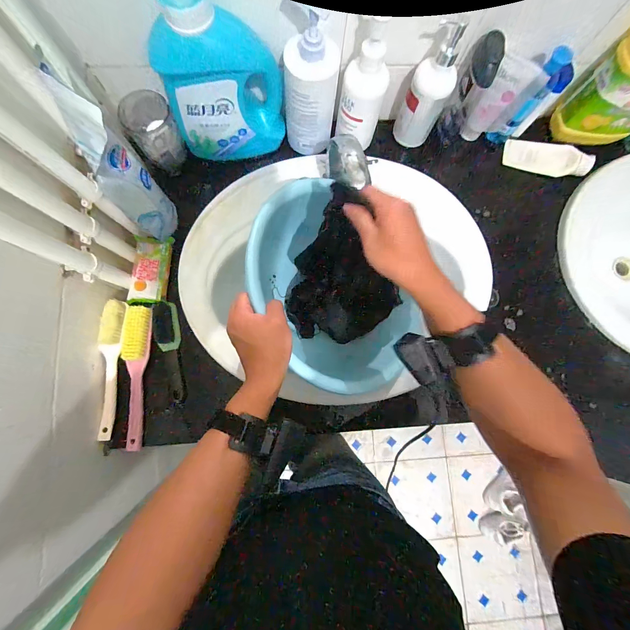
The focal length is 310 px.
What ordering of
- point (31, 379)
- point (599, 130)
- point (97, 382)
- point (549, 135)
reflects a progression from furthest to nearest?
1. point (549, 135)
2. point (599, 130)
3. point (97, 382)
4. point (31, 379)

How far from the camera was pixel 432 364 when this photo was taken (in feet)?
1.07

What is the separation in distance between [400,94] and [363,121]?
0.312 ft

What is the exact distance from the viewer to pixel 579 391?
0.60 metres

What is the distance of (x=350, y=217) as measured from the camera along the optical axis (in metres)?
0.35

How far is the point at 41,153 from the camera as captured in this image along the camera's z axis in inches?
14.02

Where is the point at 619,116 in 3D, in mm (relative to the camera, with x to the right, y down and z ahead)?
(529, -345, 533)

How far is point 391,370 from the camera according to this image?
489mm

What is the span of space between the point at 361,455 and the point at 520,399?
105.9cm

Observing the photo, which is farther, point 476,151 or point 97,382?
point 476,151

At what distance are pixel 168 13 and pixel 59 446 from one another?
554 mm

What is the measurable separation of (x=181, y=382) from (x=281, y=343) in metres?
0.25

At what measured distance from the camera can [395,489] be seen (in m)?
1.23

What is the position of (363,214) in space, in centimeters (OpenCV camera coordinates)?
(5.3, -11.0, 33.5)

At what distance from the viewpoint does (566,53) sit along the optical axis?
0.47m

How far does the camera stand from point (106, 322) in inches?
19.06

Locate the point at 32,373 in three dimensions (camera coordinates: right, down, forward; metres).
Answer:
(-0.348, 0.072, 0.379)

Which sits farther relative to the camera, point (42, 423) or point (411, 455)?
point (411, 455)

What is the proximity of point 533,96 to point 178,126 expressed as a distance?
0.59 metres

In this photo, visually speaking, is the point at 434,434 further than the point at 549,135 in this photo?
Yes

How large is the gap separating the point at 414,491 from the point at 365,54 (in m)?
1.40

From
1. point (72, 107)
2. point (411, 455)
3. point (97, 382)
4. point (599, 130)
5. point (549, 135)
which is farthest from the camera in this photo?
point (411, 455)

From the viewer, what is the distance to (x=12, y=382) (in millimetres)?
358
